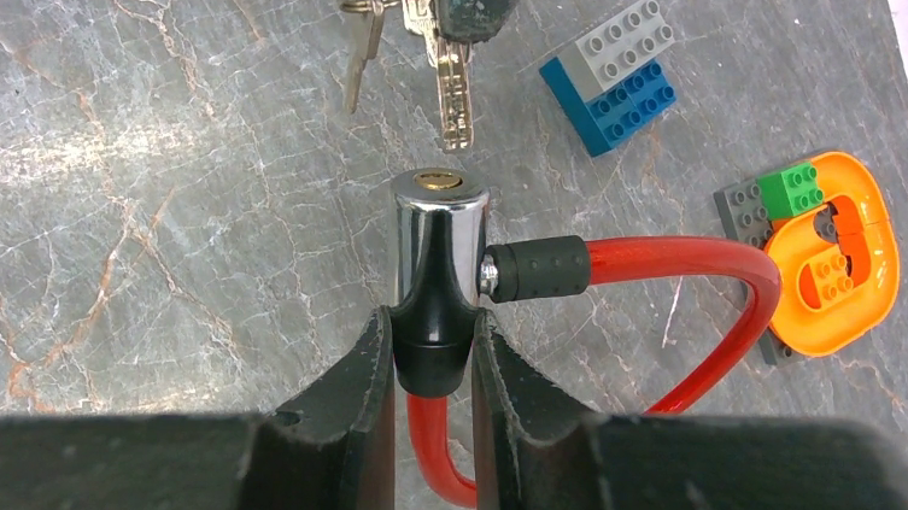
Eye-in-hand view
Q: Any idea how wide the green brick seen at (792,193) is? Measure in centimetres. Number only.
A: 3.6
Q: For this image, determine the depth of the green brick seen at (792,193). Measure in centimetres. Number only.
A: 34.7
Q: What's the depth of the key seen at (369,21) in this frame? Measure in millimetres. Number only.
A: 111
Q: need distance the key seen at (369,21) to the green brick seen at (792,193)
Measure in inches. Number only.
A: 13.5
